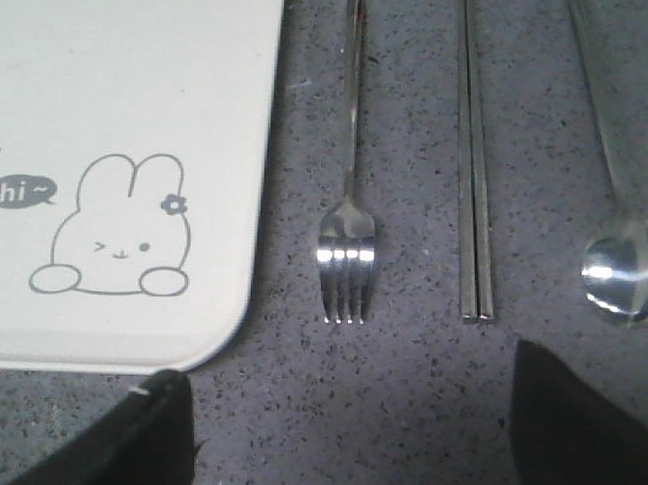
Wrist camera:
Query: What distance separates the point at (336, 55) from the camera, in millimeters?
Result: 315 millimeters
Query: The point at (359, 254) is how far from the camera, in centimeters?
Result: 26.3 centimeters
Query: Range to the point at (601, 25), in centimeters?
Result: 31.5 centimeters
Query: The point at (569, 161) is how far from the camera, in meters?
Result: 0.280 meters
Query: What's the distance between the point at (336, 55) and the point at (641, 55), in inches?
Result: 6.1 inches
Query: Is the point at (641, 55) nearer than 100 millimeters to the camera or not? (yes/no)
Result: no
